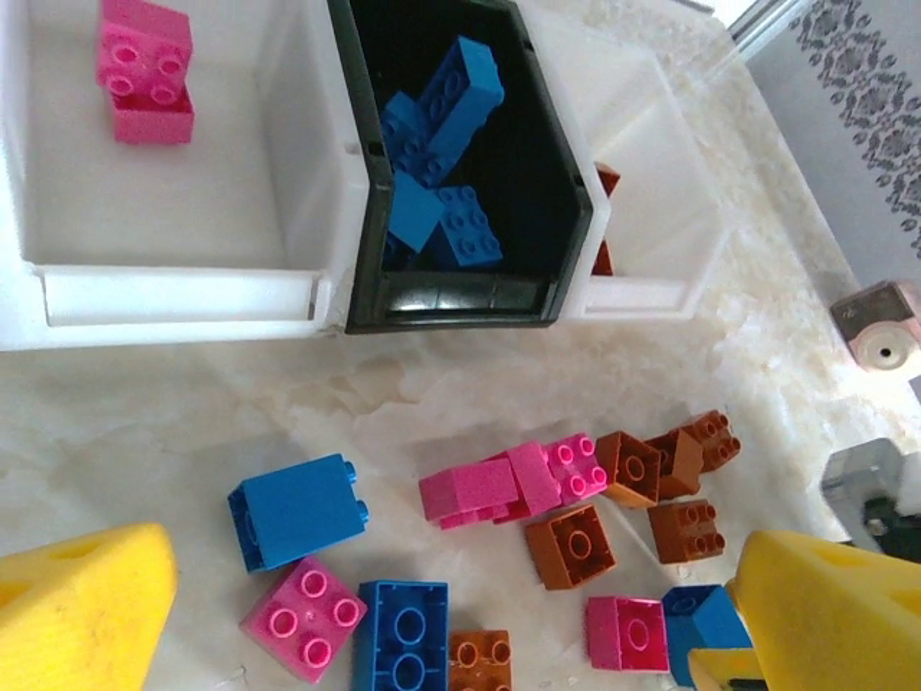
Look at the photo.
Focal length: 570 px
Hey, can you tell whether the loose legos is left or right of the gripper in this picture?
right
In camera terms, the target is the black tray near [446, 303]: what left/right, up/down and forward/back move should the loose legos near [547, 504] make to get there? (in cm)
left 4.6 cm / up 9.2 cm / forward 1.0 cm
